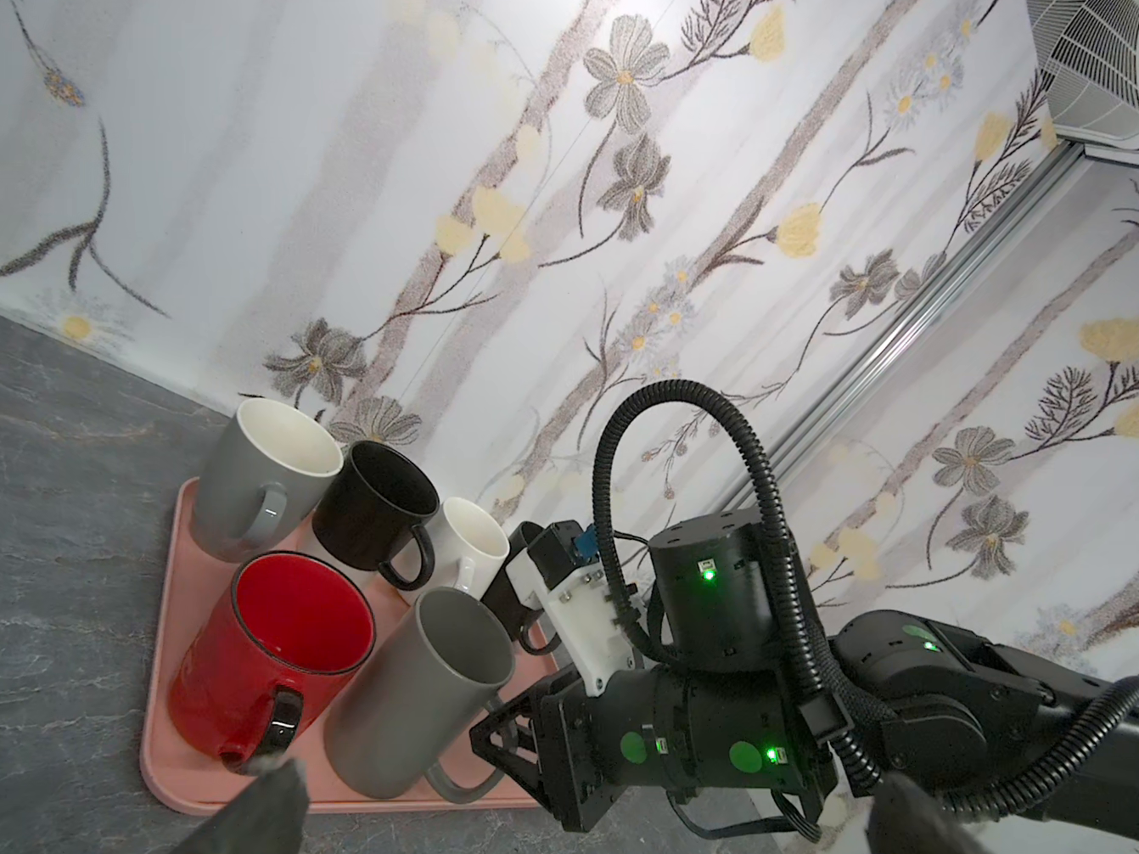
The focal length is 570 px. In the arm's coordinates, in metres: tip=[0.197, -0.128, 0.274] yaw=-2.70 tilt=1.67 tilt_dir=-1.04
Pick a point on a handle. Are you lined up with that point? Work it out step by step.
Handle: pixel (285, 700)
Where the gripper would land if it went straight down: below the picture
Offset right in the picture ≈ -0.035 m
Offset up in the picture ≈ 0.172 m
Picture right, in the arm's axes = (cos(yaw), sin(yaw)) = (cos(-2.70), sin(-2.70)) = (-0.904, -0.427)
Picture up, in the arm's axes = (-sin(yaw), cos(yaw)) = (0.427, -0.904)
Move = offset right * picture right + offset up * picture up = -0.035 * (-0.904, -0.427) + 0.172 * (0.427, -0.904) = (0.105, -0.141) m
Goal = tip + move = (0.197, -0.128) + (0.105, -0.141) = (0.302, -0.269) m
Distance to move = sqrt(0.105^2 + (-0.141)^2) = 0.176 m
Lined up (within 0.02 m)? 0.176 >= 0.02, so no
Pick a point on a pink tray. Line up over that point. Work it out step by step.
Pink tray: pixel (194, 785)
Where the gripper would land if it went straight down: below the picture
Offset right in the picture ≈ -0.044 m
Offset up in the picture ≈ 0.173 m
Picture right, in the arm's axes = (cos(yaw), sin(yaw)) = (cos(-2.70), sin(-2.70)) = (-0.904, -0.427)
Picture up, in the arm's axes = (-sin(yaw), cos(yaw)) = (0.427, -0.904)
Move = offset right * picture right + offset up * picture up = -0.044 * (-0.904, -0.427) + 0.173 * (0.427, -0.904) = (0.114, -0.138) m
Goal = tip + move = (0.197, -0.128) + (0.114, -0.138) = (0.311, -0.266) m
Distance to move = sqrt(0.114^2 + (-0.138)^2) = 0.179 m
Lined up to begin with (within 0.02 m)? 0.179 >= 0.02, so no
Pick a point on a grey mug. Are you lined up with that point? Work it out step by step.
Grey mug: pixel (438, 672)
Where the gripper would land if it went straight down: below the picture
Offset right in the picture ≈ 0.029 m
Offset up in the picture ≈ 0.220 m
Picture right, in the arm's axes = (cos(yaw), sin(yaw)) = (cos(-2.70), sin(-2.70)) = (-0.904, -0.427)
Picture up, in the arm's axes = (-sin(yaw), cos(yaw)) = (0.427, -0.904)
Move = offset right * picture right + offset up * picture up = 0.029 * (-0.904, -0.427) + 0.220 * (0.427, -0.904) = (0.068, -0.211) m
Goal = tip + move = (0.197, -0.128) + (0.068, -0.211) = (0.265, -0.339) m
Distance to move = sqrt(0.068^2 + (-0.211)^2) = 0.222 m
Lined up (within 0.02 m)? 0.222 >= 0.02, so no
